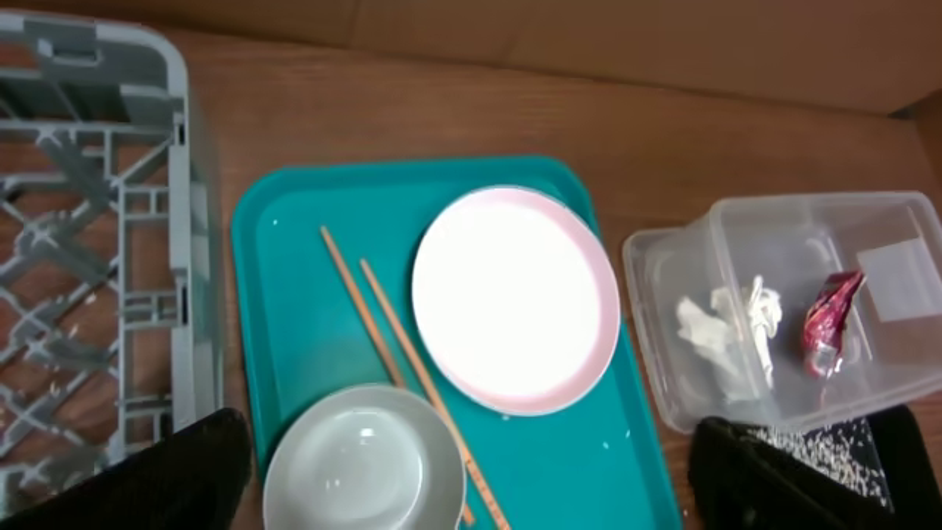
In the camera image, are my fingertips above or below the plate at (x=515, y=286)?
below
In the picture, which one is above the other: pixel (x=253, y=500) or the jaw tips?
the jaw tips
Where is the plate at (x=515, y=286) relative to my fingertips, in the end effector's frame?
right: 0.037m, down: 0.121m, forward: 0.286m
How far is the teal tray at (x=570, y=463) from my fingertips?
0.325m
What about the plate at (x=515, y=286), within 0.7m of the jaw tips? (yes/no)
yes
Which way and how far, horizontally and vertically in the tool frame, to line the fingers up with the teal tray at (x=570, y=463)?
right: 0.079m, down: 0.239m
